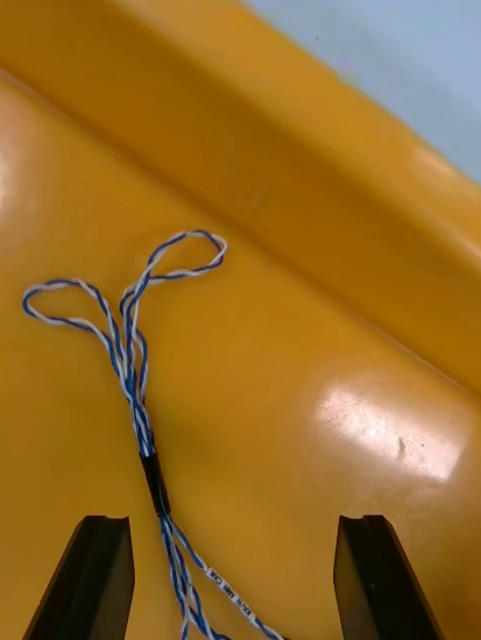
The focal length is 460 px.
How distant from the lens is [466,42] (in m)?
0.173

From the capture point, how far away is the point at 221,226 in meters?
0.146

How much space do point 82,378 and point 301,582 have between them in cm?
9.8

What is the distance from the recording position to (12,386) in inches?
5.35

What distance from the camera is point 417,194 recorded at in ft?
0.291

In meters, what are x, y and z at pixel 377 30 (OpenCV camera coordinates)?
(0.051, -0.107, 0.165)

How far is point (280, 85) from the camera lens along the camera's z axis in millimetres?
82

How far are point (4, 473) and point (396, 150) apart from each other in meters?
0.136

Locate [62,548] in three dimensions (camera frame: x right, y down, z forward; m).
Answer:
(-0.054, 0.069, 0.139)

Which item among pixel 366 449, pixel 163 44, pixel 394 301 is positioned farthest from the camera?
pixel 366 449

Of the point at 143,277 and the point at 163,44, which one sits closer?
the point at 163,44

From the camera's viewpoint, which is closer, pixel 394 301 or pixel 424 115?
pixel 394 301

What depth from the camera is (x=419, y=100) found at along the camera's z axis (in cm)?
16.8

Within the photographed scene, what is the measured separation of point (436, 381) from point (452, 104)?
0.342 feet

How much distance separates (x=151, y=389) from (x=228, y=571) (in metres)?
0.064

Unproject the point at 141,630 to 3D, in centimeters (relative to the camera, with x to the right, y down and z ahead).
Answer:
(-3.1, 9.6, 14.4)

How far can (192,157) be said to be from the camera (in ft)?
0.390

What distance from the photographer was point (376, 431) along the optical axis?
0.158 m

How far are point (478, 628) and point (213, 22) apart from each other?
0.676 ft

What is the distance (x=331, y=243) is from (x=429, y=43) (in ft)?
0.357

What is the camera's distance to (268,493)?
15.1 centimetres

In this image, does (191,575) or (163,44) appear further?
(191,575)

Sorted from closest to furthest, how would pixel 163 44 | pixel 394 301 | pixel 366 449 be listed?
pixel 163 44 → pixel 394 301 → pixel 366 449
